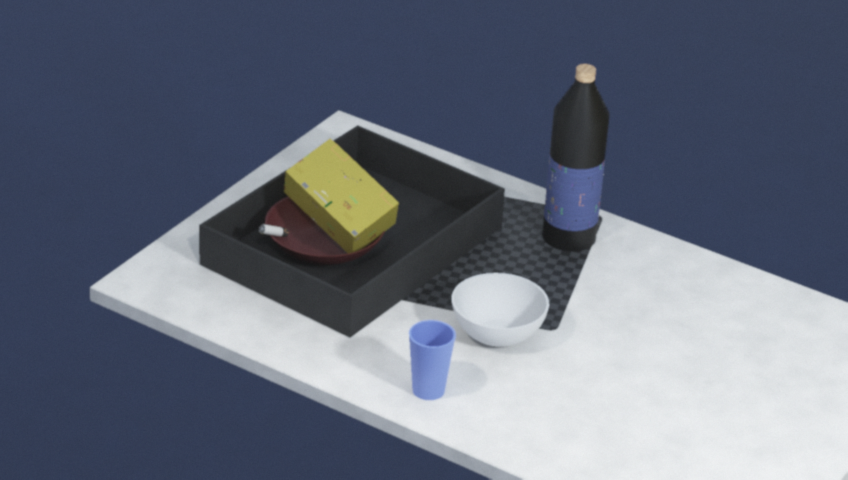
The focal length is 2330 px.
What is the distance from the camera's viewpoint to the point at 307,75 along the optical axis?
6052 mm

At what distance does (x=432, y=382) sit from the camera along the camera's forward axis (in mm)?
3377

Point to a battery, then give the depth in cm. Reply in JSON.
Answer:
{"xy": [274, 230], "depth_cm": 364.2}

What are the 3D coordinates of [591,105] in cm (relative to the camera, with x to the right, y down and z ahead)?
(25.9, -20.8, 361.1)

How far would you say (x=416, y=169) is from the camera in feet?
12.608

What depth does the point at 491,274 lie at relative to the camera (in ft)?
11.706

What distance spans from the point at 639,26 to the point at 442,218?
268.5 cm

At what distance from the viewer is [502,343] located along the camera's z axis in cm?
347.9

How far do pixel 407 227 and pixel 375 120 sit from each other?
6.989 ft

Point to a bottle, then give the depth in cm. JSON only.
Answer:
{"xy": [576, 165], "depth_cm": 365.1}

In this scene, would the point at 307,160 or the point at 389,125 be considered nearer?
the point at 307,160

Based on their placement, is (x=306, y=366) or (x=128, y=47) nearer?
(x=306, y=366)

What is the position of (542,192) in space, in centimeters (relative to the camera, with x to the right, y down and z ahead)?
(19.7, -7.9, 388.7)

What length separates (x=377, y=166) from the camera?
389.5 centimetres

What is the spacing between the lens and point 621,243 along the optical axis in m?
3.770

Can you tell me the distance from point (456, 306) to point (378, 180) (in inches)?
16.81

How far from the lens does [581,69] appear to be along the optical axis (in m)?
3.602

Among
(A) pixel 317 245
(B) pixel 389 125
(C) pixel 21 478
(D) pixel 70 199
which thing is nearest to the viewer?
(A) pixel 317 245

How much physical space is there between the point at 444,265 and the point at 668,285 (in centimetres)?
35.4
